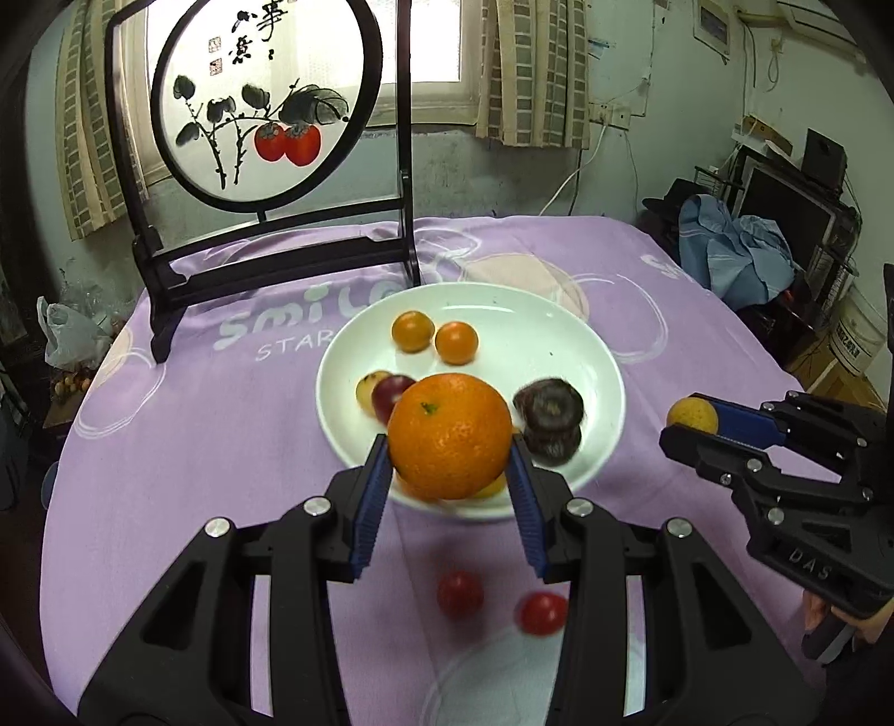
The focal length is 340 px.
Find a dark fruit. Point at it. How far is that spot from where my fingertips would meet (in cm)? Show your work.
Where the fingertips would meet: pixel (445, 443), depth: about 13.1 cm
Dark fruit: pixel (550, 419), depth: about 21.7 cm
Ahead = object depth - fingertip depth = 21.7 - 13.1 = 8.6 cm
Right of the fingertips: about 6.9 cm
Down from the fingertips: about 0.9 cm
Distance = sqrt(ahead^2 + right^2 + down^2) = sqrt(8.6^2 + 6.9^2 + 0.9^2) = 11.1 cm
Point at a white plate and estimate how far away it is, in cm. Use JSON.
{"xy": [606, 357], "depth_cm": 28.5}
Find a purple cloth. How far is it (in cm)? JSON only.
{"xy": [195, 419], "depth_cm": 25.5}
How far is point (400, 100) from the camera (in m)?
0.279
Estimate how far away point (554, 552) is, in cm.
6.6
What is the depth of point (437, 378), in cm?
11.5
